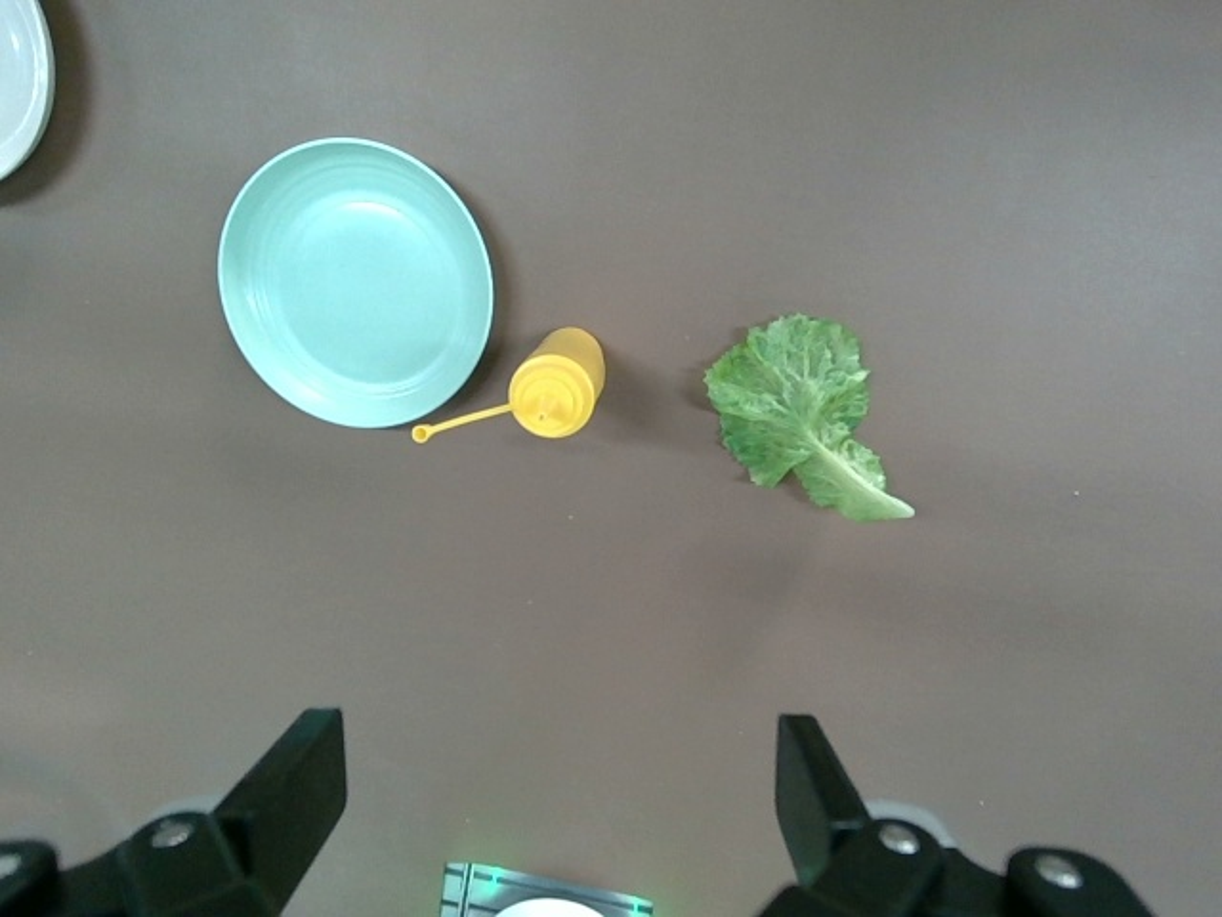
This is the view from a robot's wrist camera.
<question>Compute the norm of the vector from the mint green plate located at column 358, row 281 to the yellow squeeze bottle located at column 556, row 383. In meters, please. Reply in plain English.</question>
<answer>Taking depth into account, the mint green plate located at column 358, row 281 and the yellow squeeze bottle located at column 556, row 383 are 0.222 meters apart.</answer>
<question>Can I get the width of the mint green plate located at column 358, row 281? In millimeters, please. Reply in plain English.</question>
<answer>The breadth of the mint green plate located at column 358, row 281 is about 199 millimeters.</answer>
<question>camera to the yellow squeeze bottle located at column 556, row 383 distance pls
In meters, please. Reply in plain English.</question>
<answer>The yellow squeeze bottle located at column 556, row 383 sits 0.402 meters from the camera.</answer>
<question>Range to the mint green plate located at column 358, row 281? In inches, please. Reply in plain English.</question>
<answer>The camera sees the mint green plate located at column 358, row 281 at a depth of 21.1 inches.</answer>
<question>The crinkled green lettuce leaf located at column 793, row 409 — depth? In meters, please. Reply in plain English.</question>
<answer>The range from the camera to the crinkled green lettuce leaf located at column 793, row 409 is 0.524 meters.</answer>
